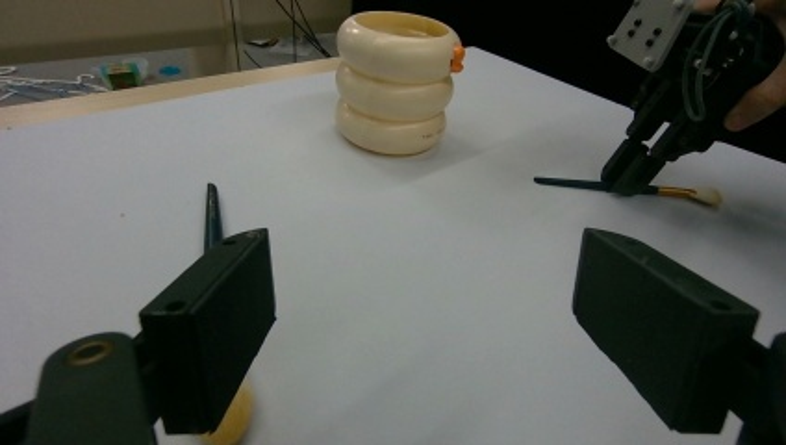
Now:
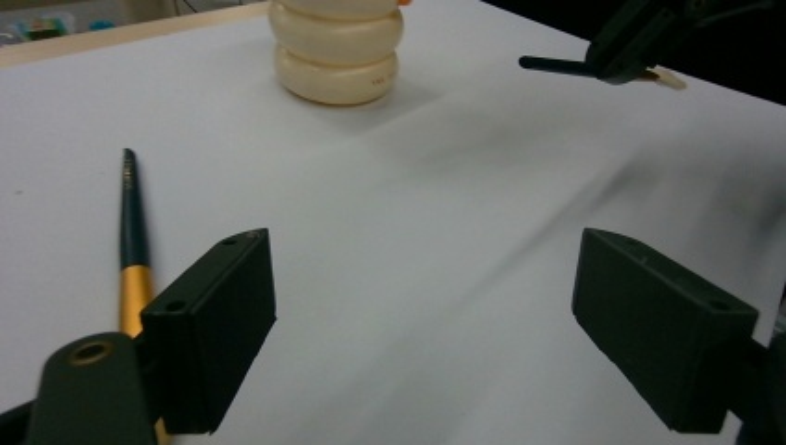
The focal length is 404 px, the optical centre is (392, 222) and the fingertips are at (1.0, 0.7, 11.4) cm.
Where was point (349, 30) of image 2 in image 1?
[405, 92]
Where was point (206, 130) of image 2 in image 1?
[275, 171]
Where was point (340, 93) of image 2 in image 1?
[392, 144]
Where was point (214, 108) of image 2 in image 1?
[282, 152]
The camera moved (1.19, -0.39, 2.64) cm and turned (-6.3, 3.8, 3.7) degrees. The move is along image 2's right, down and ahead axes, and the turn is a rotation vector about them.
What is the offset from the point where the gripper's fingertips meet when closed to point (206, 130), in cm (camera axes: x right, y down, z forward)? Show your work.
In image 1: (275, 171)
Lens distortion: small
With the camera's turn undone = (275, 171) rotated by (6.3, -3.8, -3.7) degrees = (238, 132)
Parallax in x = 238 - 206 = 32 px
Pixels from centre = 238 - 392 = -154 px
Depth = (focal length × move right - pixels from centre × move ahead) / parallax = (404 × 1.19 - (-154) × 2.64) / 32 = (480.76 - (-406.56)) / 32 = 887.32 / 32 = 27.7 cm
Right of the camera = (x - centre x) × depth / focal length = (206 - 392) × 27.7 / 404 = -12.8 cm
Down from the camera = (y - centre y) × depth / focal length = (130 - 222) × 27.7 / 404 = -6.3 cm
From the fingertips = (right, down, depth) - fingertips = (-12.8, -6.3, 27.7) - (1.0, 0.7, 11.4) = (-13.8, -7.0, 16.3) cm
If I closed now, would that point be between the fingertips? no
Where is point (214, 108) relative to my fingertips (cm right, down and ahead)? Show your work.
In image 1: (282, 152)
Lens distortion: small
With the camera's turn undone = (282, 152) rotated by (6.3, -3.8, -3.7) degrees = (243, 112)
Parallax in x = 243 - 214 = 29 px
Pixels from centre = 243 - 392 = -149 px
Depth = (focal length × move right - pixels from centre × move ahead) / parallax = (404 × 1.19 - (-149) × 2.64) / 29 = (480.76 - (-393.36)) / 29 = 874.12 / 29 = 30.1 cm
Right of the camera ≈ -13.4 cm
Down from the camera ≈ -8.6 cm
From the fingertips = (right, down, depth) - fingertips = (-13.4, -8.6, 30.1) - (1.0, 0.7, 11.4) = (-14.4, -9.3, 18.7) cm
If I closed now, would that point be between the fingertips? no
